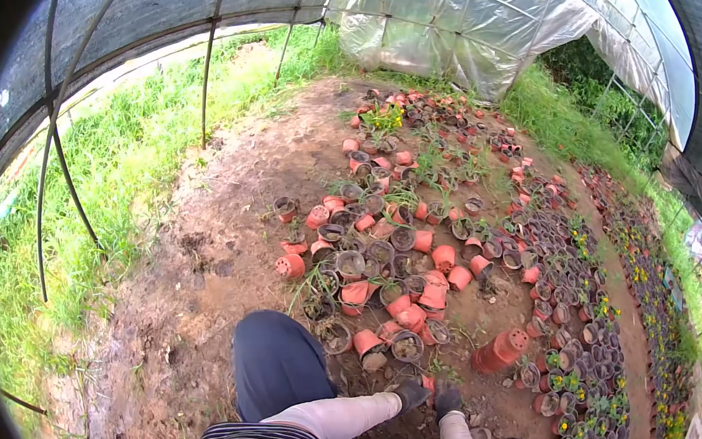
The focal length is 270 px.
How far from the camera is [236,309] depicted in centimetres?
83.7

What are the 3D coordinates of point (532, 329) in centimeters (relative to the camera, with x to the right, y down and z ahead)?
(74.1, 44.6, 83.5)

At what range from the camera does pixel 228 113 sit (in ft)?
5.640

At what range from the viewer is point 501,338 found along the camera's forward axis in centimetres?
62.1

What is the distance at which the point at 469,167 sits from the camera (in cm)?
147.9

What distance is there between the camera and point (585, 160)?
2157mm

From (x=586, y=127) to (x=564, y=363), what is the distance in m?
2.964

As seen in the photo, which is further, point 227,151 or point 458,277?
point 227,151

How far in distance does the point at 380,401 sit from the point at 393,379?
1.172 ft

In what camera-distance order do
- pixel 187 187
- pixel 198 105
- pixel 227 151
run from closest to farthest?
1. pixel 187 187
2. pixel 227 151
3. pixel 198 105

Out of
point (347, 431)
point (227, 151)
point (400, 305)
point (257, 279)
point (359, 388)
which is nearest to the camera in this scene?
point (347, 431)

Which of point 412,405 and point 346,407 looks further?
point 412,405

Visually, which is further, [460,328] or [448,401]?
[460,328]

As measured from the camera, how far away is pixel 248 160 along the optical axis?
1381mm

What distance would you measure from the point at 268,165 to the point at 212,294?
746 millimetres

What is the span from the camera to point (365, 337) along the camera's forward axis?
0.749 metres

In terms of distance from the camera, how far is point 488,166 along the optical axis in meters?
1.567

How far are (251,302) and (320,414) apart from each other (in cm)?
61.5

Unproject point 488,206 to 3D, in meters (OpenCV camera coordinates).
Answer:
(0.778, -0.084, 1.371)

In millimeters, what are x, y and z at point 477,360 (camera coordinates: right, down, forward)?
(422, 476, 734)

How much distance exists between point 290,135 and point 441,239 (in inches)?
43.59

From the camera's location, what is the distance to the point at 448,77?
2.528 meters

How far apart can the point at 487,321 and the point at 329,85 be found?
7.768 feet
